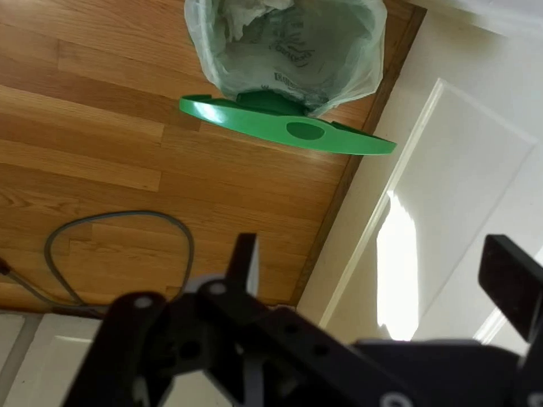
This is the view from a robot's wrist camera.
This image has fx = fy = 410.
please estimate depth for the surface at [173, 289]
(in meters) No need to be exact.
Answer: around 1.15 m
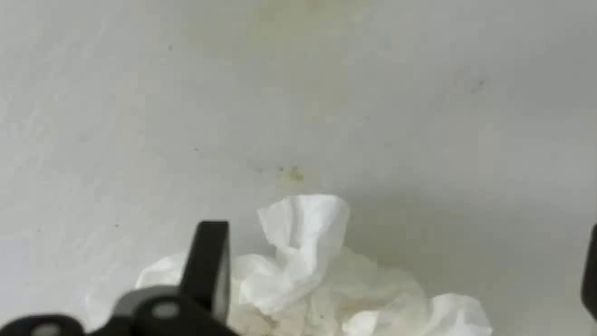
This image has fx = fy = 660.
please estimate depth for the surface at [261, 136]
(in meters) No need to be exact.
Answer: around 0.21 m
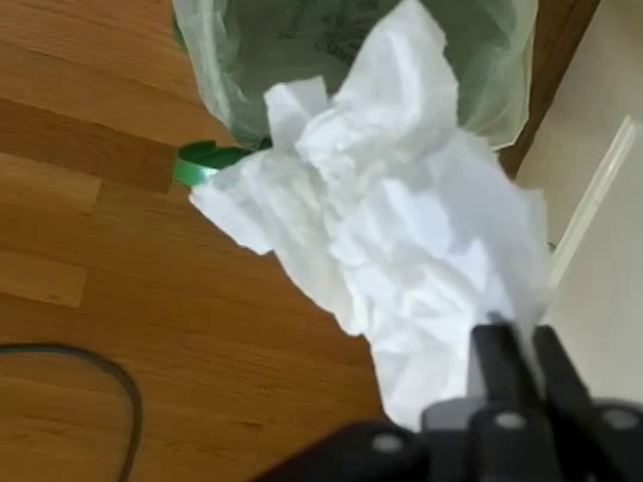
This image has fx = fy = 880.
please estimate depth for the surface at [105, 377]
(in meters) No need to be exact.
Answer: around 1.09 m
